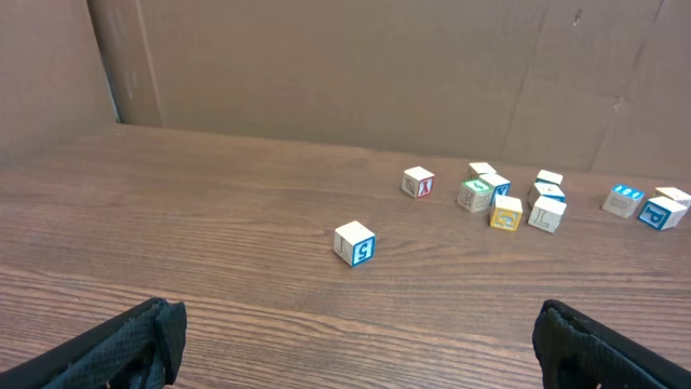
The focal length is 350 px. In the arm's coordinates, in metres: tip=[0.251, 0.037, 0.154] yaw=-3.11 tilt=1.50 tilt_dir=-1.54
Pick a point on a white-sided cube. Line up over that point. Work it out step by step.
White-sided cube: at (353, 238)
Spot straight below the gripper: below the picture
Error right in the picture ≈ 0.015 m
Error up in the picture ≈ 0.214 m
Picture right, in the arm's axes = (cos(yaw), sin(yaw)) = (cos(-3.11), sin(-3.11)) = (-1.000, -0.032)
Picture up, in the arm's axes = (-sin(yaw), cos(yaw)) = (0.032, -1.000)
Move = error right * picture right + error up * picture up = 0.015 * (-1.000, -0.032) + 0.214 * (0.032, -1.000) = (-0.008, -0.214) m
Target = tip + move = (0.251, 0.037) + (-0.008, -0.214) = (0.243, -0.177) m
Distance to move = sqrt((-0.008)^2 + (-0.214)^2) = 0.214 m
Already lined up (within 0.02 m)? 0.214 >= 0.02, so no
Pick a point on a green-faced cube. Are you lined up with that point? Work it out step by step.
Green-faced cube: at (476, 190)
Spot straight below the gripper: below the picture
Error right in the picture ≈ 0.172 m
Error up in the picture ≈ 0.321 m
Picture right, in the arm's axes = (cos(yaw), sin(yaw)) = (cos(-3.11), sin(-3.11)) = (-1.000, -0.032)
Picture up, in the arm's axes = (-sin(yaw), cos(yaw)) = (0.032, -1.000)
Move = error right * picture right + error up * picture up = 0.172 * (-1.000, -0.032) + 0.321 * (0.032, -1.000) = (-0.162, -0.327) m
Target = tip + move = (0.251, 0.037) + (-0.162, -0.327) = (0.089, -0.290) m
Distance to move = sqrt((-0.162)^2 + (-0.327)^2) = 0.365 m
Lined up (within 0.02 m)? 0.365 >= 0.02, so no
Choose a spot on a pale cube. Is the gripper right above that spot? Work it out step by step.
Pale cube: at (418, 178)
Spot straight below the gripper: below the picture
Error right in the picture ≈ 0.103 m
Error up in the picture ≈ 0.349 m
Picture right, in the arm's axes = (cos(yaw), sin(yaw)) = (cos(-3.11), sin(-3.11)) = (-1.000, -0.032)
Picture up, in the arm's axes = (-sin(yaw), cos(yaw)) = (0.032, -1.000)
Move = error right * picture right + error up * picture up = 0.103 * (-1.000, -0.032) + 0.349 * (0.032, -1.000) = (-0.092, -0.352) m
Target = tip + move = (0.251, 0.037) + (-0.092, -0.352) = (0.159, -0.315) m
Distance to move = sqrt((-0.092)^2 + (-0.352)^2) = 0.364 m
Lined up (within 0.02 m)? 0.364 >= 0.02, so no
